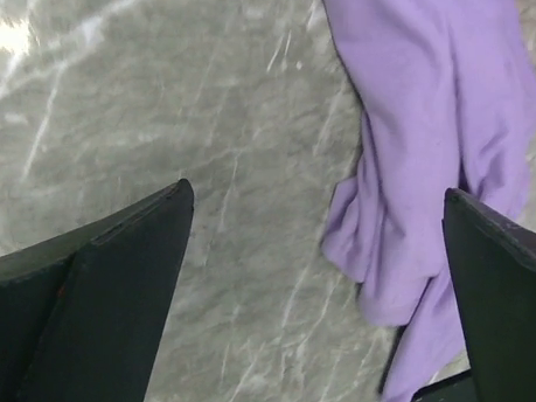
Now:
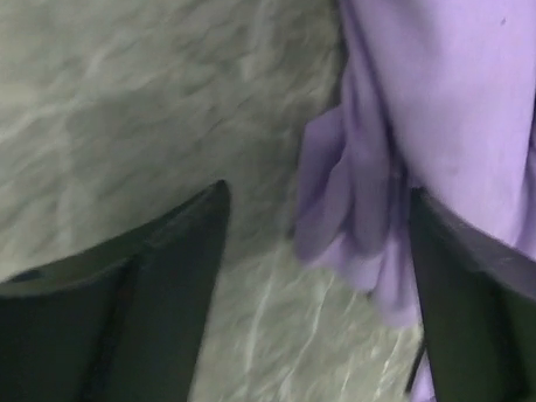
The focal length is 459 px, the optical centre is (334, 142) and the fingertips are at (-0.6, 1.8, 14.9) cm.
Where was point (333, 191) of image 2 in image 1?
[348, 217]
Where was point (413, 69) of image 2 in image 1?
[393, 158]
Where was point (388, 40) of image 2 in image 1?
[383, 144]
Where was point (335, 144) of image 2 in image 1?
[351, 195]
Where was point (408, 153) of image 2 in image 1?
[387, 195]
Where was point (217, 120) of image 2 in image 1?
[297, 172]
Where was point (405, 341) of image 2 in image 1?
[376, 348]
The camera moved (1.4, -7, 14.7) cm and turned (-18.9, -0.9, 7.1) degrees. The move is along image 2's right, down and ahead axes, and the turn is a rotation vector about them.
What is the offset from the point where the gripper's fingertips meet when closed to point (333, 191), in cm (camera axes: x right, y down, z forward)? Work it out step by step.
In image 1: (348, 217)
Lens distortion: small
Without the rotation = (348, 217) rotated by (18.9, 0.9, -7.1) degrees = (355, 62)
Parallax in y = 62 - 191 = -129 px
Pixels from centre = 62 - 142 = -80 px
Depth = (focal length * move down - pixels from centre * move ahead) / parallax = (459 * (-7) - (-80) * 14.7) / (-129) = (-3213 - (-1176)) / (-129) = -2037 / (-129) = 15.8 cm
Right of the camera = (x - centre x) * depth / focal length = (333 - 334) * 15.8 / 459 = 0.0 cm
Down from the camera = (y - centre y) * depth / focal length = (191 - 142) * 15.8 / 459 = 1.7 cm
From the fingertips = (right, down, depth) - fingertips = (0.0, 1.7, 15.8) - (-0.6, 1.8, 14.9) = (0.6, -0.1, 0.9) cm
Between the fingers? maybe
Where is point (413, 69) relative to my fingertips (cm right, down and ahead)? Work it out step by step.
In image 1: (393, 158)
Lens distortion: small
Without the rotation = (393, 158) rotated by (18.9, 0.9, -7.1) degrees = (395, -6)
Parallax in y = -6 - 69 = -75 px
Pixels from centre = -6 - 142 = -148 px
Depth = (focal length * move down - pixels from centre * move ahead) / parallax = (459 * (-7) - (-148) * 14.7) / (-75) = (-3213 - (-2175.6)) / (-75) = -1037.4 / (-75) = 13.8 cm
Right of the camera = (x - centre x) * depth / focal length = (413 - 334) * 13.8 / 459 = 2.4 cm
Down from the camera = (y - centre y) * depth / focal length = (69 - 142) * 13.8 / 459 = -2.2 cm
From the fingertips = (right, down, depth) - fingertips = (2.4, -2.2, 13.8) - (-0.6, 1.8, 14.9) = (3.0, -4.0, -1.1) cm
Between the fingers? no
